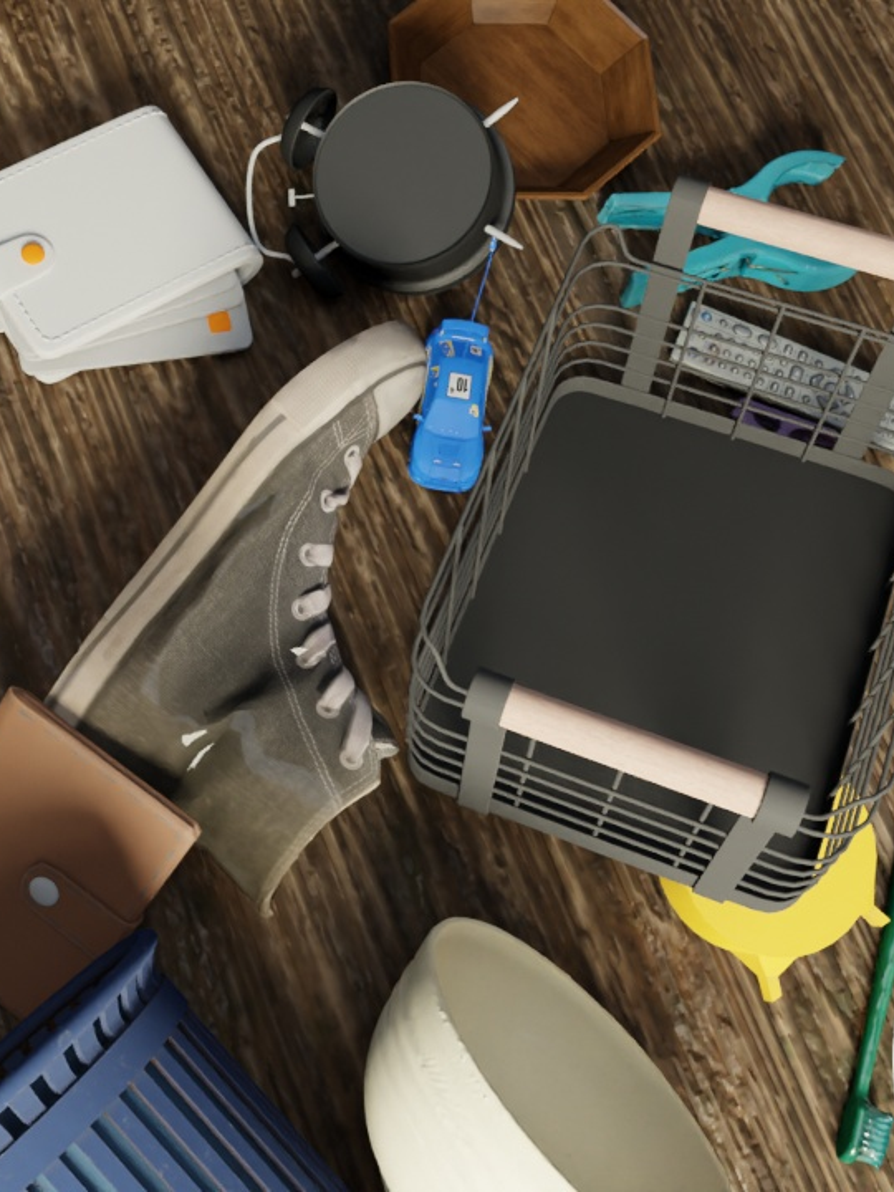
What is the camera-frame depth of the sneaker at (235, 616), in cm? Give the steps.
Edges: (419, 337), (102, 749)
Physical span across the view ≈ 20.5 cm
Apparent span = √((419 − 102)² + (749 − 337)²) = 520 px
Focal length ≈ 1520 px
Distance = focal length × physical span ÷ apparent span = 1520 × 20.5 ÷ 520 = 59.9 cm
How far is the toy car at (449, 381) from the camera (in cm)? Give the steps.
Edges: (489, 239), (450, 493)
Physical span across the view ≈ 11.0 cm
Apparent span = √((489 − 450)² + (493 − 239)²) = 257 px
Distance = focal length × physical span ÷ apparent span = 1520 × 11.0 ÷ 257 = 65.1 cm
